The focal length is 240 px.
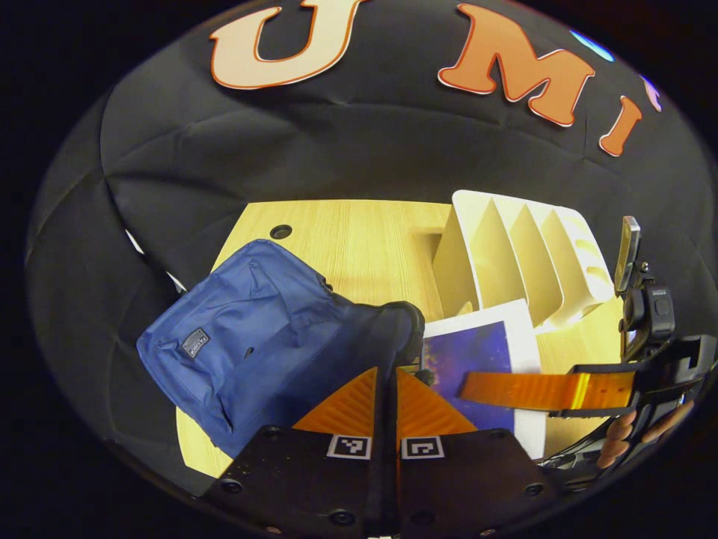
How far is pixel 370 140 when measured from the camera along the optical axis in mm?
460

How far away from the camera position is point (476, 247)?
0.461m

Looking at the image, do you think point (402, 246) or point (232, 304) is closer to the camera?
point (232, 304)

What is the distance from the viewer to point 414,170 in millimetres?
534

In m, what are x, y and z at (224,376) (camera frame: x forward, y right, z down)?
(0.251, -0.182, 0.156)

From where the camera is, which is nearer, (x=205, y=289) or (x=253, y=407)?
(x=253, y=407)

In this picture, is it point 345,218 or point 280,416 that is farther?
point 345,218

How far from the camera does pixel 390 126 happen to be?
424 mm

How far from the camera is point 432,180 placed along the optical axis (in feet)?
1.838

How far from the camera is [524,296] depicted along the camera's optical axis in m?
0.292

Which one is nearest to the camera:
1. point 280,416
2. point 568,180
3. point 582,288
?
point 280,416

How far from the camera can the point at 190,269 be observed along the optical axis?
68.0 centimetres

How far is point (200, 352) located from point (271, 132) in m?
0.499

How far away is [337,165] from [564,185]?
661 mm

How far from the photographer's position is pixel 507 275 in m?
0.344

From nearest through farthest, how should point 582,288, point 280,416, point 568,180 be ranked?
point 280,416
point 582,288
point 568,180

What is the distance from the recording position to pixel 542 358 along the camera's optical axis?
1.111ft

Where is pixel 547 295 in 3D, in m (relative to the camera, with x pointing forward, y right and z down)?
(0.320, 0.328, 0.049)

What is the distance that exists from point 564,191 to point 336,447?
0.846m

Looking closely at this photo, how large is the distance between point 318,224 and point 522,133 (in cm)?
58.5

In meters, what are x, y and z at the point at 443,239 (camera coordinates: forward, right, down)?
(0.439, 0.162, -0.068)

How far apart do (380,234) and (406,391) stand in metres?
0.491

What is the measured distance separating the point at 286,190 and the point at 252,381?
0.534m
